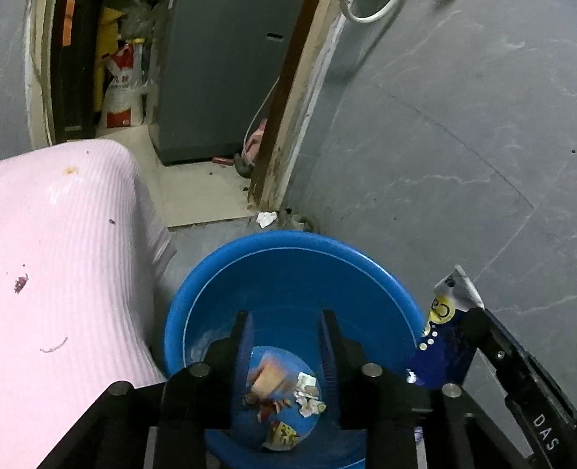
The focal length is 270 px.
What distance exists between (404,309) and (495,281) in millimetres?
310

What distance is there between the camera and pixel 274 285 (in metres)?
0.344

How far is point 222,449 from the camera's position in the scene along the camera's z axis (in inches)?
5.55

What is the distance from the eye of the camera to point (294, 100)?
71.4 centimetres

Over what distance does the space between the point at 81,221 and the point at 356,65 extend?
2.521 feet

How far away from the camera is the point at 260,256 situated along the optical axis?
11.73 inches

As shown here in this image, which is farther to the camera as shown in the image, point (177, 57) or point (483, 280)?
point (177, 57)

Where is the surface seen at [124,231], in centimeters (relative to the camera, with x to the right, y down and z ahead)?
(-11.7, -0.3, 16.8)

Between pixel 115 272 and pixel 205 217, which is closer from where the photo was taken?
pixel 115 272

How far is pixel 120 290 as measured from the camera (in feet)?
0.414

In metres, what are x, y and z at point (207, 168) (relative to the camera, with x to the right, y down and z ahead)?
(-0.346, -0.285, 1.105)

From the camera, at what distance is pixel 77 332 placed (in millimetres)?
94

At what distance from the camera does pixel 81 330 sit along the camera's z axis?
9.6 centimetres

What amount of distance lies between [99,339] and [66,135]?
4.935ft

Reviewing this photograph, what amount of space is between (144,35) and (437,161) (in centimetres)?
150.9

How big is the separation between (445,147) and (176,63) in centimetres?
86.3

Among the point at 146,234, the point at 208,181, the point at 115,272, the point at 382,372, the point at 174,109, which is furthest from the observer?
the point at 208,181

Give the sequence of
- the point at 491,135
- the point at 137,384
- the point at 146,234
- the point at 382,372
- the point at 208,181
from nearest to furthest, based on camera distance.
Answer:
the point at 382,372 < the point at 137,384 < the point at 146,234 < the point at 491,135 < the point at 208,181

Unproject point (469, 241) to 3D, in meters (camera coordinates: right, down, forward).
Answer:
(0.374, 0.010, 0.468)

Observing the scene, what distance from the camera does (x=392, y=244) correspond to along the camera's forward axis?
0.659 m

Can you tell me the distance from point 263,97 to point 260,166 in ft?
1.065

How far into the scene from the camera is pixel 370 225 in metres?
0.717
